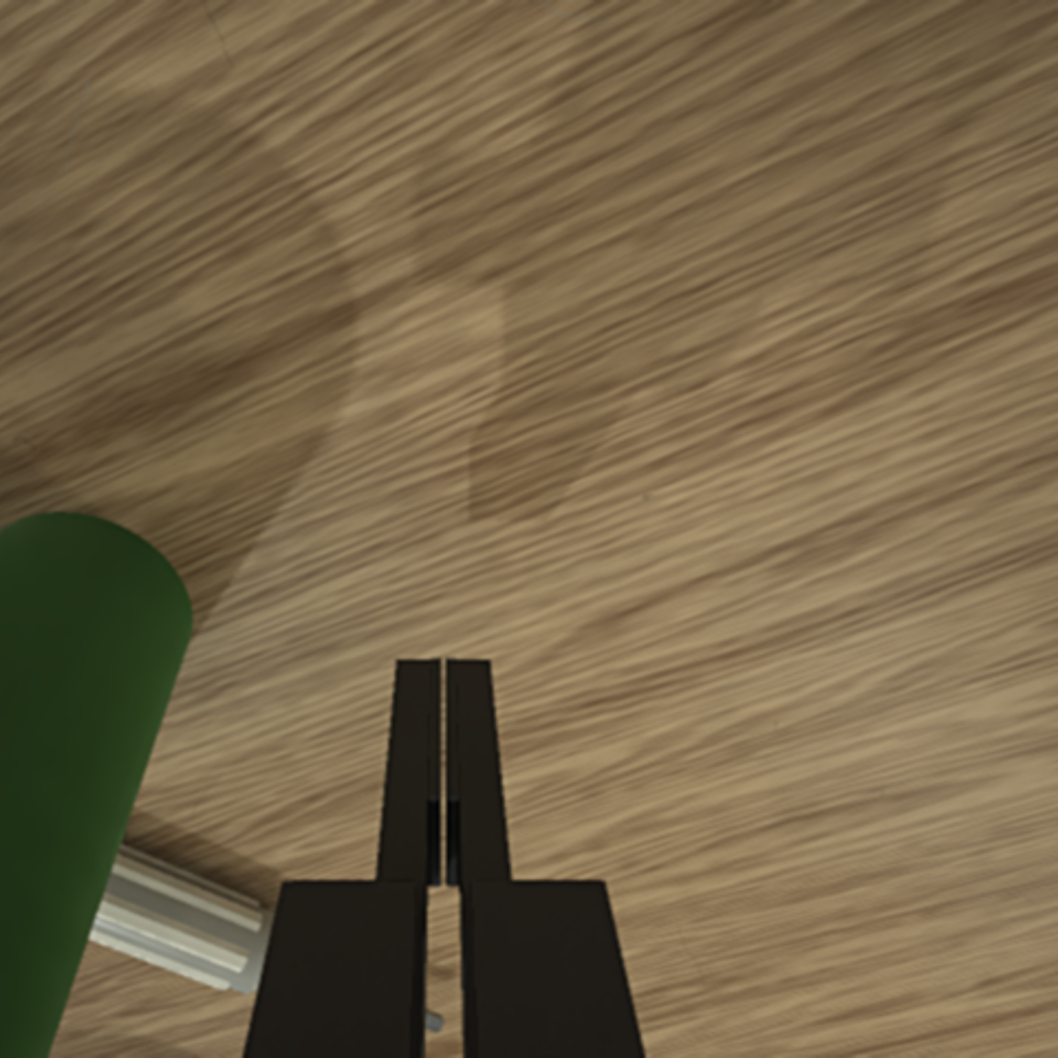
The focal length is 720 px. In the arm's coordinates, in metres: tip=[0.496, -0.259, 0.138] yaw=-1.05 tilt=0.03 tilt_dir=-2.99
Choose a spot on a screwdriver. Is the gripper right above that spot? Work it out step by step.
Screwdriver: pixel (188, 924)
Spot straight below the gripper: (444, 582)
Offset right in the image ≈ -0.072 m
Offset up in the image ≈ -0.104 m
Image right, in the arm's axes = (cos(yaw), sin(yaw)) = (cos(-1.05), sin(-1.05)) = (0.498, -0.867)
Image up, in the arm's axes = (-sin(yaw), cos(yaw)) = (0.867, 0.498)
Move = offset right × image right + offset up × image up = -0.072 × (0.498, -0.867) + (-0.104) × (0.867, 0.498) = (-0.126, 0.011) m
Target = tip + move = (0.496, -0.259) + (-0.126, 0.011) = (0.370, -0.248) m
Length of the move = √((-0.126)² + 0.011²) = 0.126 m
Lined up (within 0.02 m)? 0.126 ≥ 0.02, so no
